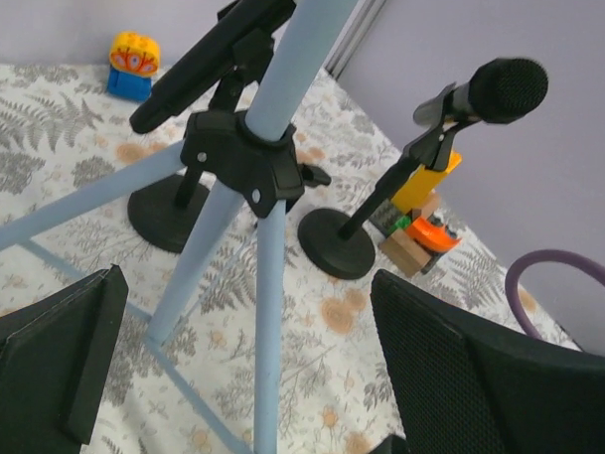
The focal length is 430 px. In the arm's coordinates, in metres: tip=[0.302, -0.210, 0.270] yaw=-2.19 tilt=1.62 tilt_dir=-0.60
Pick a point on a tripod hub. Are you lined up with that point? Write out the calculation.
Tripod hub: at (244, 156)
Spot straight below the gripper: below the image
Error right in the image ≈ -0.001 m
Error up in the image ≈ 0.063 m
Image right, in the arm's axes = (cos(yaw), sin(yaw)) = (cos(-2.19), sin(-2.19)) = (-0.580, -0.814)
Image up, in the arm's axes = (-sin(yaw), cos(yaw)) = (0.814, -0.580)
Move = error right × image right + error up × image up = -0.001 × (-0.580, -0.814) + 0.063 × (0.814, -0.580) = (0.052, -0.036) m
Target = tip + move = (0.302, -0.210) + (0.052, -0.036) = (0.354, -0.246) m
Length of the move = √(0.052² + (-0.036)²) = 0.063 m
Lined up (within 0.02 m)? 0.063 ≥ 0.02, so no
